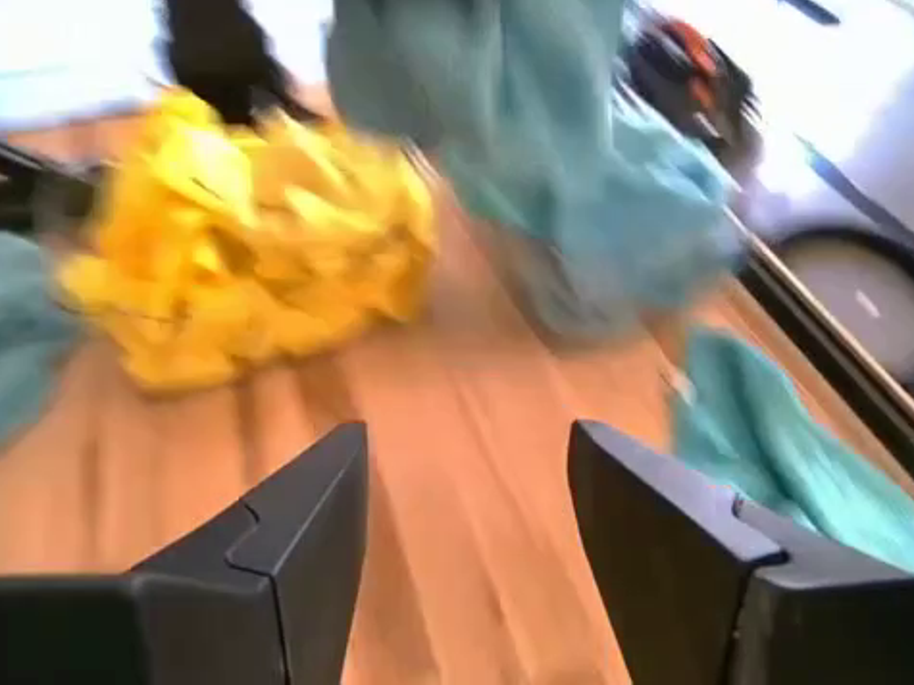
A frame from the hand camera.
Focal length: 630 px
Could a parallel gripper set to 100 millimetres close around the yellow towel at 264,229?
No.
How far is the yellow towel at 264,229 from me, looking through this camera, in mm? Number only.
397
